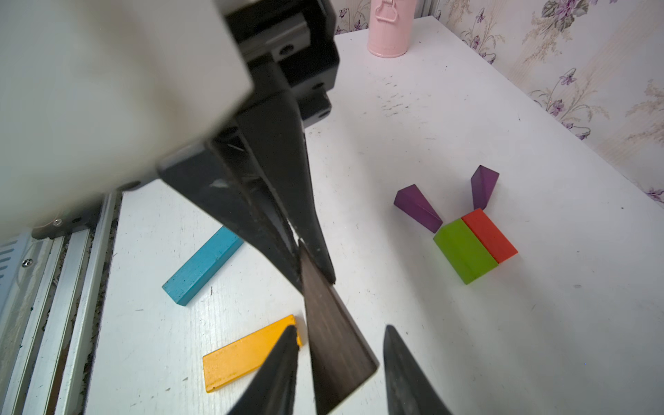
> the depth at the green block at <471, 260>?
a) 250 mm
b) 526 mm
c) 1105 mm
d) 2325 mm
a) 250 mm
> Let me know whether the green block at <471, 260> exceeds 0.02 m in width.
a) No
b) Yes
b) Yes
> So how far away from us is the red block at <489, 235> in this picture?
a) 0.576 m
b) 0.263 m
b) 0.263 m
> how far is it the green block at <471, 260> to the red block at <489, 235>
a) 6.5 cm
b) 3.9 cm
b) 3.9 cm
